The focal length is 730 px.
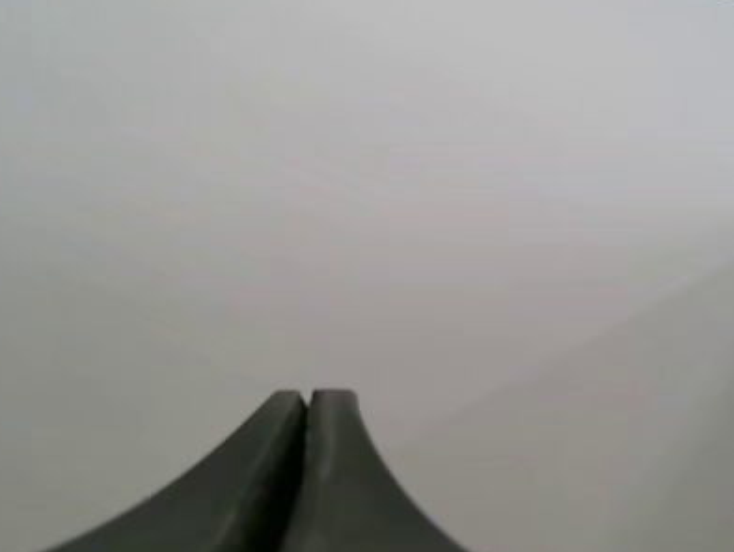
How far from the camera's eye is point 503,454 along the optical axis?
56.0 centimetres

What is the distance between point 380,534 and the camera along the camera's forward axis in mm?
71

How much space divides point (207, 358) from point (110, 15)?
9.54 inches

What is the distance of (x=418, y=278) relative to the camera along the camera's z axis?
52.5 centimetres

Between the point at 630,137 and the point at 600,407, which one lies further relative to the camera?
the point at 600,407

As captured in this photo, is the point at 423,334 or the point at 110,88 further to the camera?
the point at 423,334

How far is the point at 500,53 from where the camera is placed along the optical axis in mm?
497

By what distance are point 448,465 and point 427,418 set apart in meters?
0.041

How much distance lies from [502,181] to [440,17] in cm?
12.4

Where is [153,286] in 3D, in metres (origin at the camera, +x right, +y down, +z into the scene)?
(-0.148, 0.006, 0.508)

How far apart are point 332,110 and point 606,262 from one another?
23.3cm

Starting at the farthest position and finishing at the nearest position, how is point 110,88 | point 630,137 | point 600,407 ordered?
1. point 600,407
2. point 630,137
3. point 110,88

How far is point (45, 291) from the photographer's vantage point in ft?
1.647

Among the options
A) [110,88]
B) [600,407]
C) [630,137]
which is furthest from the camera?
[600,407]

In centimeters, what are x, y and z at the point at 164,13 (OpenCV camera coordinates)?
(-13.4, -17.4, 47.2)

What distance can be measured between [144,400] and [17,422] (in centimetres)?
8.8

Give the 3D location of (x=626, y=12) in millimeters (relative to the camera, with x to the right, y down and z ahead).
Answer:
(187, -190, 499)

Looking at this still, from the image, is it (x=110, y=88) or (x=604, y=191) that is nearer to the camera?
(x=110, y=88)

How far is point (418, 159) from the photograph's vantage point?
0.507m

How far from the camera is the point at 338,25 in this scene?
0.483 m

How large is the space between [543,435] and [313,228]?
0.238 metres

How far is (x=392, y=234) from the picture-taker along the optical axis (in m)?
0.516

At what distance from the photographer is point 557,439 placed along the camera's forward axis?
1.843ft
